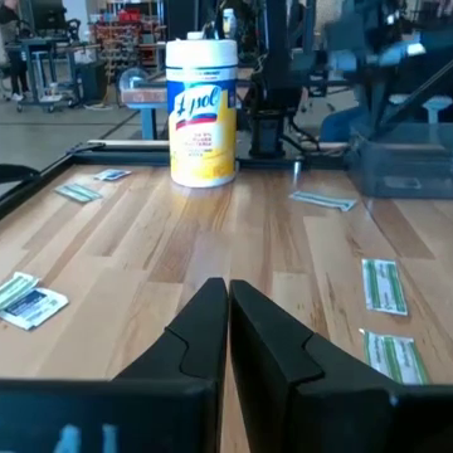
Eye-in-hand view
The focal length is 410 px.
gripper pushed 37 centimeters where it points... still short of the narrow pale greenish strip packet at (391, 354)?

nope

Across and up/down, how far is the narrow pale greenish strip packet at (391, 354) from where the TCP is pointing? [centimeters] A rough figure will do.

right by 14 centimeters, then down by 14 centimeters

